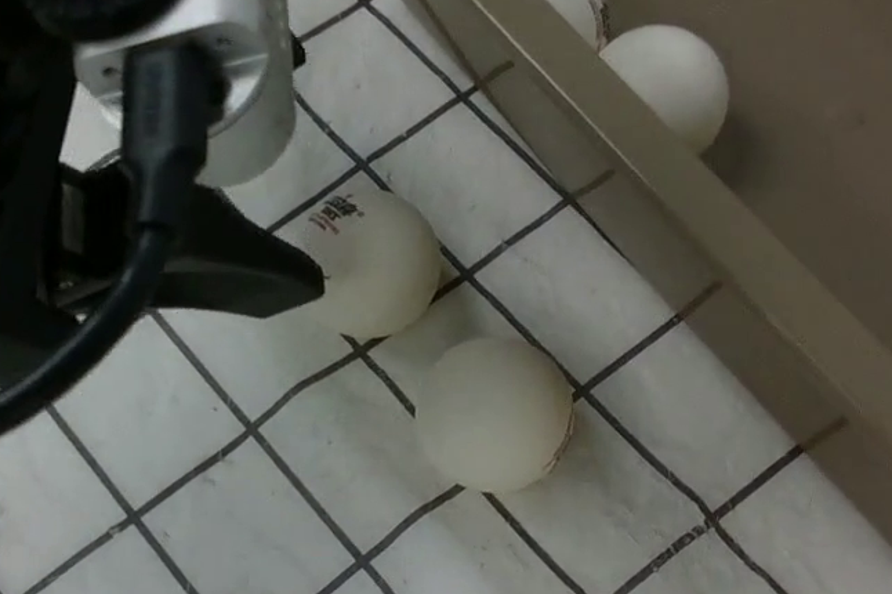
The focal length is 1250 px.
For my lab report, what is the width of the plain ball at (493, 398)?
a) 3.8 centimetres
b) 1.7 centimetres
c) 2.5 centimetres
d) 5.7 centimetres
a
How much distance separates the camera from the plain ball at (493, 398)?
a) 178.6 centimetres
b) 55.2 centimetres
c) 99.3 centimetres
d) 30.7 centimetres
d
